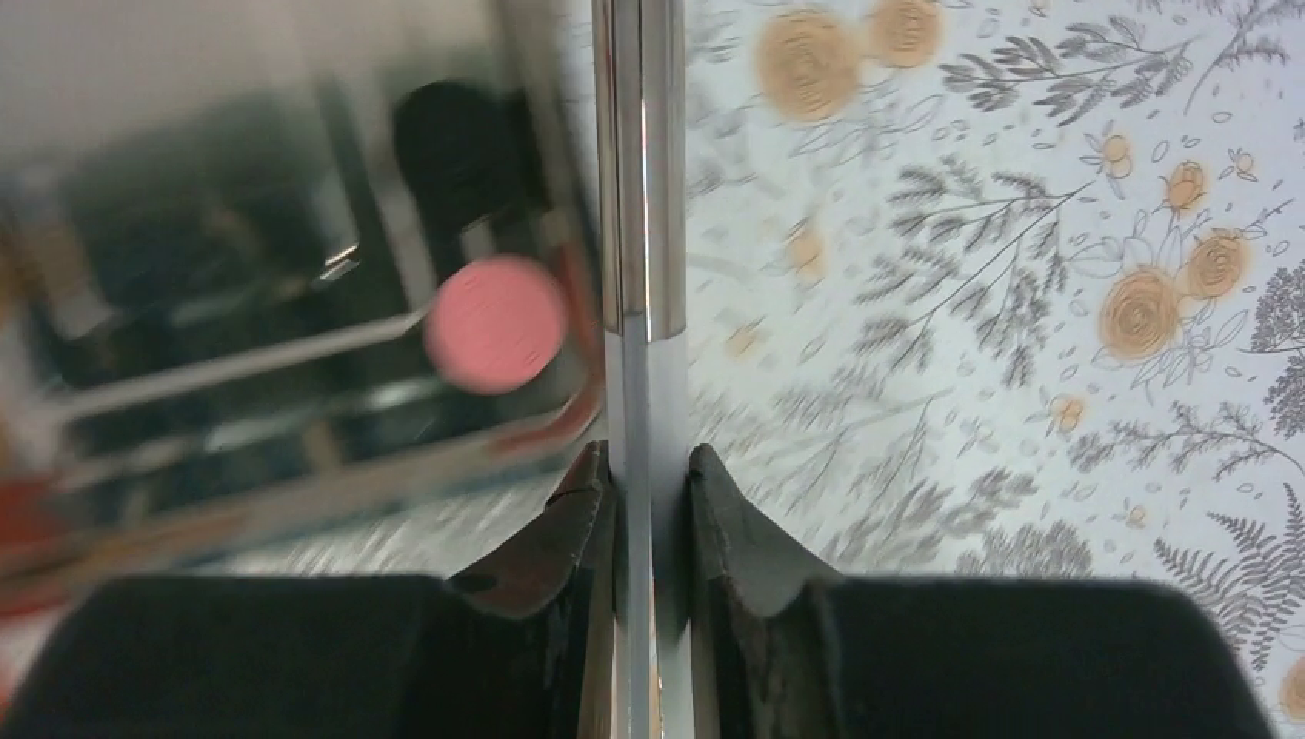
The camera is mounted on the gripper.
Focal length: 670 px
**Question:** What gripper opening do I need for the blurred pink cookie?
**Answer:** About 5.1cm

